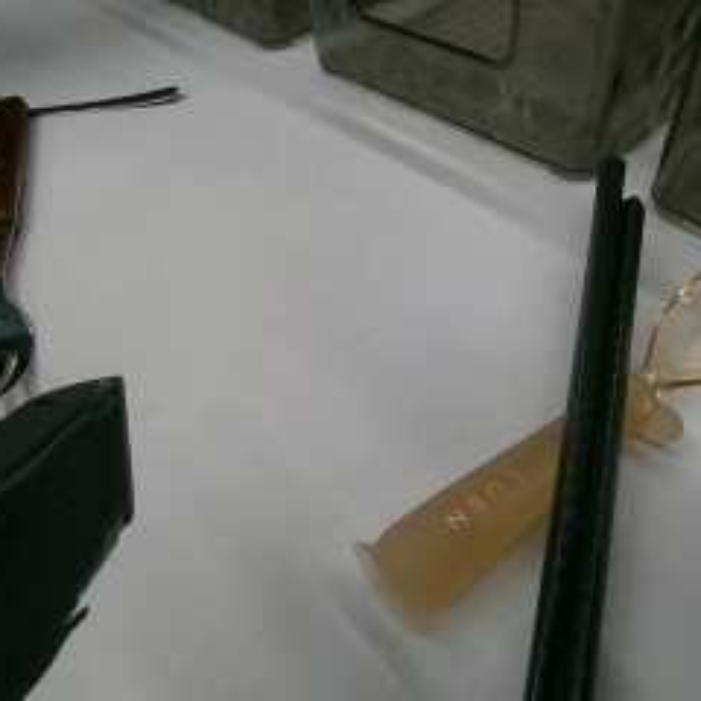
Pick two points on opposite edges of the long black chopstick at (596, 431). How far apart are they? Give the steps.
Physical span ~ 1.2 cm
Opposite edges: (565, 428), (620, 434)
Span in the image = sqrt((620 - 565)**2 + (434 - 428)**2) = 55 px
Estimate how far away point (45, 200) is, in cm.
24.6
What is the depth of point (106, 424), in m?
0.077
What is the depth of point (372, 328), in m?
0.183
